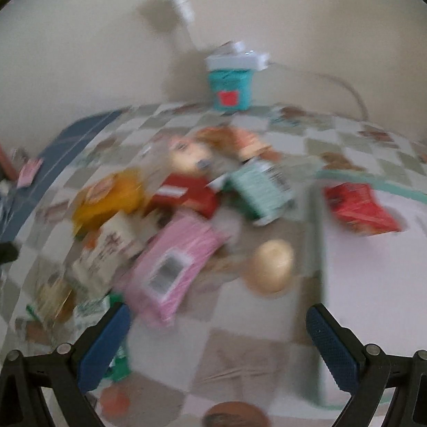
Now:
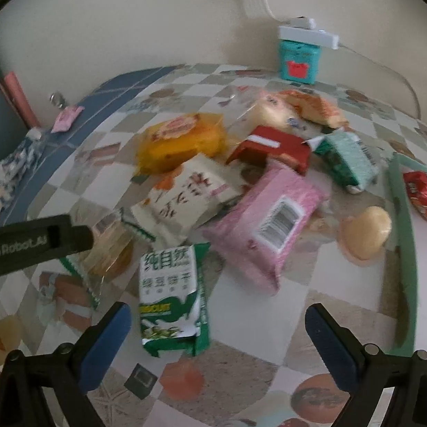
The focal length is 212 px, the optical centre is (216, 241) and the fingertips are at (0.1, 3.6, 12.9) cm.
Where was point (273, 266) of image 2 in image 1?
[159, 312]
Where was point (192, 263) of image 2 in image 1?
[105, 311]
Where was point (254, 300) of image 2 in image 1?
[161, 337]
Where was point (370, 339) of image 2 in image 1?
[282, 369]
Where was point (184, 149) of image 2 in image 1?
[105, 210]
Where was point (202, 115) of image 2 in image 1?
[120, 174]
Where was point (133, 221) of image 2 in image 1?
[74, 276]
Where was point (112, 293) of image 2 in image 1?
[64, 334]
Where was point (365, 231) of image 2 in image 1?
[260, 267]
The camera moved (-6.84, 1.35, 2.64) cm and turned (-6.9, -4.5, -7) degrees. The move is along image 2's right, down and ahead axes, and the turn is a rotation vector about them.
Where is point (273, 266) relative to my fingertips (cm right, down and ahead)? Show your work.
In image 1: (159, 312)
Lens distortion: small
Without the rotation = (159, 312) rotated by (6.9, 4.5, 7) degrees = (172, 278)
Disparity in x = 172 - 273 = -101 px
Pixels from centre = 172 - 216 = -44 px
Depth = (focal length * move right - pixels from centre * move ahead) / disparity = (212 * (-6.84) - (-44) * 2.64) / (-101) = (-1450.08 - (-116.16)) / (-101) = -1333.92 / (-101) = 13.2 cm
Right of the camera ≈ 3.7 cm
Down from the camera ≈ 1.6 cm
Offset = (right, down, depth) - fingertips = (3.7, 1.6, 13.2) - (0.1, 3.6, 12.9) = (3.6, -2.0, 0.3) cm
If I closed now, would that point be between the fingertips? no
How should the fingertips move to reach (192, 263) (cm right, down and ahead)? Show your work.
In image 1: (105, 311)
Lens distortion: too large to triangulate
Estimated depth ≈ 13.8 cm
Right of the camera = (x - centre x) * depth / focal length = (192 - 216) * 13.8 / 212 = -1.6 cm
Down from the camera = (y - centre y) * depth / focal length = (263 - 241) * 13.8 / 212 = 1.4 cm
Offset = (right, down, depth) - fingertips = (-1.6, 1.4, 13.8) - (0.1, 3.6, 12.9) = (-1.7, -2.2, 0.9) cm
If I closed now, would that point be between the fingertips? no
